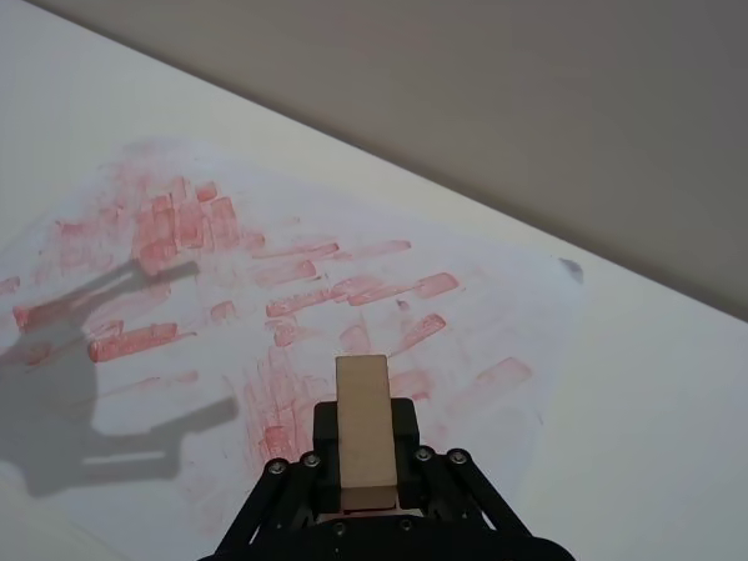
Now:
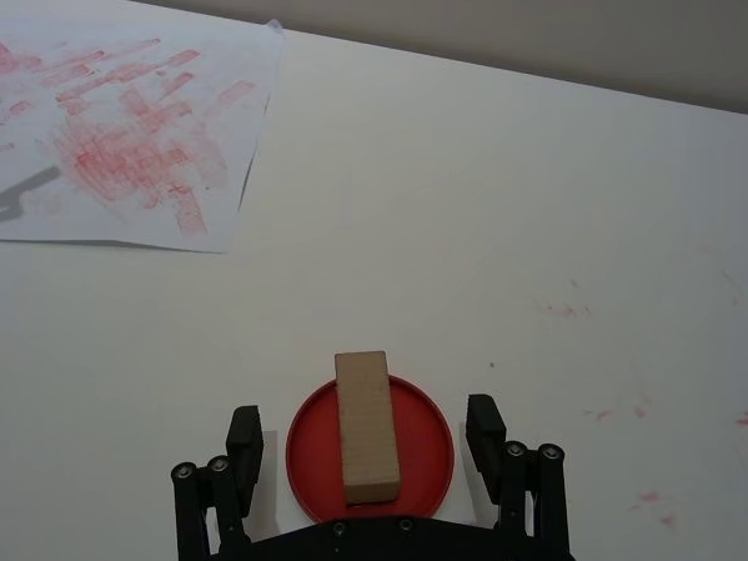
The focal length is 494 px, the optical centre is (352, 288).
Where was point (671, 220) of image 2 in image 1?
out of view
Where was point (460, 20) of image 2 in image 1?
out of view
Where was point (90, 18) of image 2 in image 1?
[333, 192]
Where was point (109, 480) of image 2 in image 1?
out of view
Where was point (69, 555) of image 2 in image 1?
out of view
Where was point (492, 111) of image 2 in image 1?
out of view
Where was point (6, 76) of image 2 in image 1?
[221, 256]
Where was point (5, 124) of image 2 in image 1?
[200, 331]
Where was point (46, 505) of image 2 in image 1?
out of view
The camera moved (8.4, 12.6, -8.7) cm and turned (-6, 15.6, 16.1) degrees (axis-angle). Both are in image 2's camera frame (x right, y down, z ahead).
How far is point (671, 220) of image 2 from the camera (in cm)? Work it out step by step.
In image 1: out of view, so can't triangulate
Depth ~ 25.4 cm
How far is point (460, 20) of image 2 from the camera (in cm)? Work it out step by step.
In image 1: out of view, so can't triangulate
Depth ~ 31.3 cm
